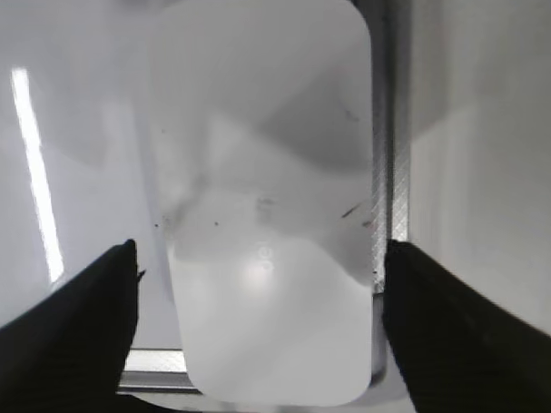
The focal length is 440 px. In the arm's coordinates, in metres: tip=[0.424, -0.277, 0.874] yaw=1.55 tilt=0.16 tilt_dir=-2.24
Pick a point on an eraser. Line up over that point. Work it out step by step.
Eraser: at (266, 204)
Spot straight below the gripper: (265, 238)
Offset right in the picture ≈ 0.001 m
Offset up in the picture ≈ 0.011 m
Picture right, in the arm's axes = (cos(yaw), sin(yaw)) = (cos(1.55), sin(1.55)) = (0.021, 1.000)
Picture up, in the arm's axes = (-sin(yaw), cos(yaw)) = (-1.000, 0.021)
Move = offset right × picture right + offset up × picture up = 0.001 × (0.021, 1.000) + 0.011 × (-1.000, 0.021) = (-0.011, 0.001) m
Goal = tip + move = (0.424, -0.277) + (-0.011, 0.001) = (0.413, -0.276) m
Length of the move = √((-0.011)² + 0.001²) = 0.011 m
Lined up before the move (within 0.02 m)? 0.011 < 0.02, so yes
